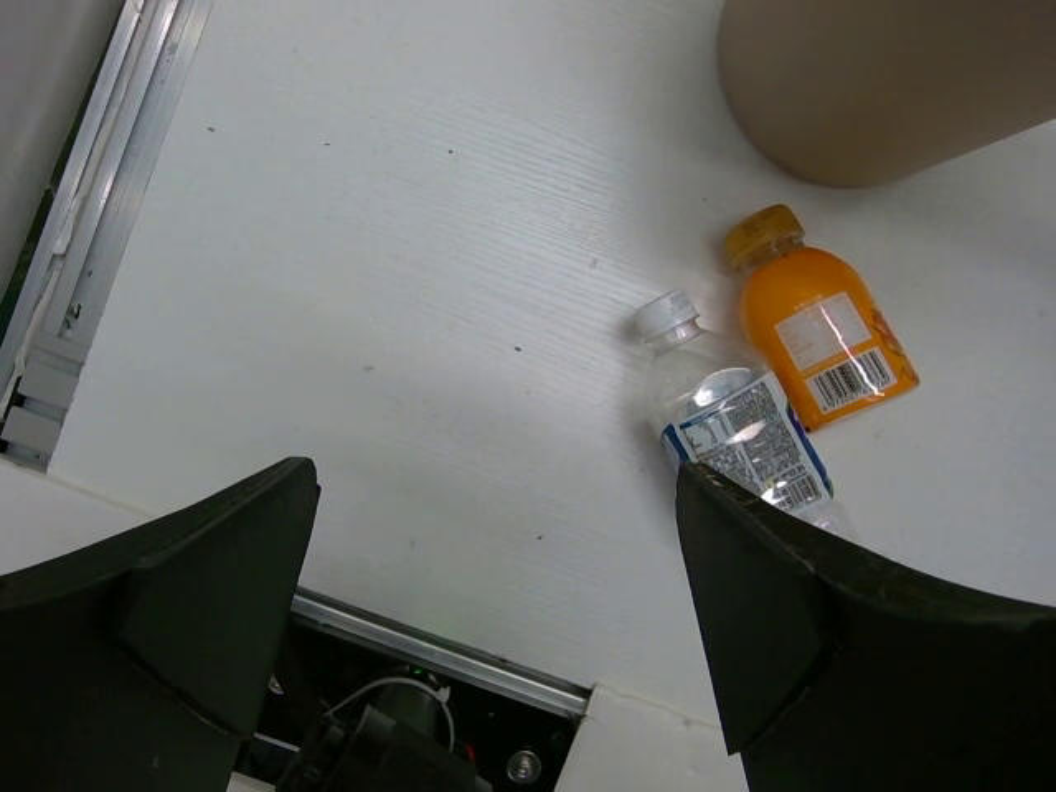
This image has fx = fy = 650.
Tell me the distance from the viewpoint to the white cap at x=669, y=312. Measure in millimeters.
Looks like 331 mm.
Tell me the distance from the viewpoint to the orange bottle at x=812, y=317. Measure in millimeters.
Looks like 317 mm.
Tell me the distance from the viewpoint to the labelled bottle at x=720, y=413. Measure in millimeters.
Looks like 315 mm.
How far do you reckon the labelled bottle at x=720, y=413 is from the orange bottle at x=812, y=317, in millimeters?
Close to 66 mm.
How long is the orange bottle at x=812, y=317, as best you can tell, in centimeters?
Best guess, 11.5 cm.
